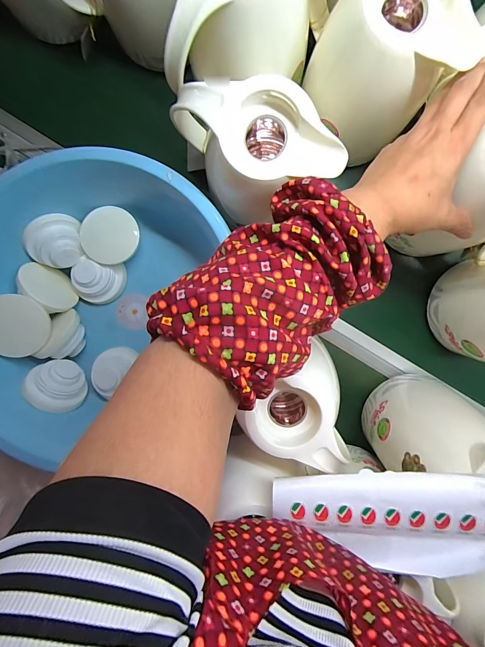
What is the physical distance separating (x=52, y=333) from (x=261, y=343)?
329mm

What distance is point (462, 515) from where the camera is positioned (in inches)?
11.45

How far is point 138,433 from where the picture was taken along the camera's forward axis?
173 mm

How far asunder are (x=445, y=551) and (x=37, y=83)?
0.822m

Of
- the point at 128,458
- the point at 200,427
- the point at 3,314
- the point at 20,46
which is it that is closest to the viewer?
the point at 128,458

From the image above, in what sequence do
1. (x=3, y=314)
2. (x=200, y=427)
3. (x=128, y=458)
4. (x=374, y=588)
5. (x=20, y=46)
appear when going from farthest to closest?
1. (x=20, y=46)
2. (x=3, y=314)
3. (x=374, y=588)
4. (x=200, y=427)
5. (x=128, y=458)

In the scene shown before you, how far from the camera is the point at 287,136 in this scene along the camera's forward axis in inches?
11.76

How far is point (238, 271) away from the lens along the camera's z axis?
0.739 feet

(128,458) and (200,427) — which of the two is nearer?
(128,458)

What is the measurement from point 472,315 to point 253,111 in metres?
0.388

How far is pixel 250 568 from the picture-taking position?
0.226m

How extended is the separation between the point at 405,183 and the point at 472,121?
2.89 inches

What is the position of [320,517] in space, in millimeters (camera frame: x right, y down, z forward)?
(77, 189, 305)

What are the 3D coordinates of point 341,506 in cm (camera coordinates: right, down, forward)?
(9.6, 17.7, 30.2)

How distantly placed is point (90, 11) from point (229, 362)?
0.478 m

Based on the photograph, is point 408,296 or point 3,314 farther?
point 408,296

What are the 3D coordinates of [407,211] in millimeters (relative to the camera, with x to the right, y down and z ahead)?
(147, -100, 274)

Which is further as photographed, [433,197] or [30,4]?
[30,4]

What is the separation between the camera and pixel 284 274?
0.220m

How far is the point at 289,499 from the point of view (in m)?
0.310

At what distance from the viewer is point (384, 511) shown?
0.978 ft

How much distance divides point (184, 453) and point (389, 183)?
278mm

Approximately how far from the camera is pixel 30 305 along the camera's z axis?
370 millimetres
